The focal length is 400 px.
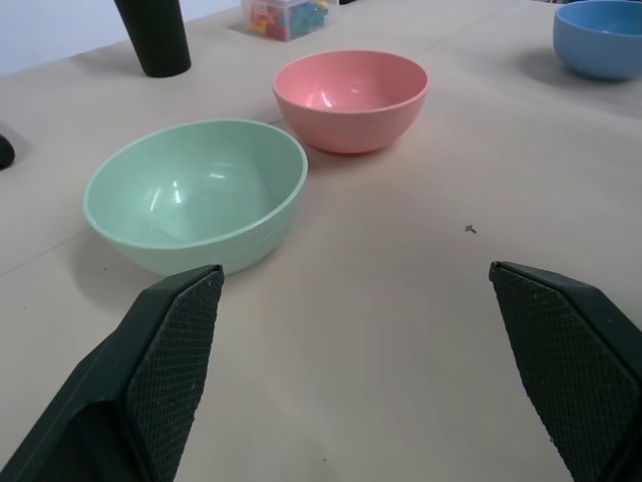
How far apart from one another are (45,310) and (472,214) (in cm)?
30.9

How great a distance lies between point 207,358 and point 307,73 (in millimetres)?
353

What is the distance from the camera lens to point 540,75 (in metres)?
0.473

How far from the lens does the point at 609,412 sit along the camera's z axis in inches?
2.44

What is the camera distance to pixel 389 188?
0.331m

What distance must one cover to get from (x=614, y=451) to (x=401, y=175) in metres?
0.297

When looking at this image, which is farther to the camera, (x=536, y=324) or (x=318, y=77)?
(x=318, y=77)

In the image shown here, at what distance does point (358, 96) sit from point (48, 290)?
12.55 inches

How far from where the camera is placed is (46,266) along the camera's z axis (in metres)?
0.285

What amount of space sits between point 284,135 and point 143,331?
23.2cm

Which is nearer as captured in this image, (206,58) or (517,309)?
(517,309)

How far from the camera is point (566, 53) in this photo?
0.443m

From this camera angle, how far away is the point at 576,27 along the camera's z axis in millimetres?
415

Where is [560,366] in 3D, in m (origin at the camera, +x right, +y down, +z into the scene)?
(0.045, 0.023, 0.074)

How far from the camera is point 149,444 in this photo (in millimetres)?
61

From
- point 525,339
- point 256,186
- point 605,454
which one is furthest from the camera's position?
point 256,186

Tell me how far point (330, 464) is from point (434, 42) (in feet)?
1.893

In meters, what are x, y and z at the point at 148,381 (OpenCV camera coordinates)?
(-0.027, 0.022, 0.061)

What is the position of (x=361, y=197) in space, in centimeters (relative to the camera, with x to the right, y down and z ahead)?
(3.2, -3.7, 32.3)

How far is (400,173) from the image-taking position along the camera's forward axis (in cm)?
34.5

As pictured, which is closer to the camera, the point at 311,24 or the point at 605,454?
the point at 605,454

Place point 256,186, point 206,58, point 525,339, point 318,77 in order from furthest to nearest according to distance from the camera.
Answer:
1. point 206,58
2. point 318,77
3. point 256,186
4. point 525,339

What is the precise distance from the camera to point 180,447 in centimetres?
7.2
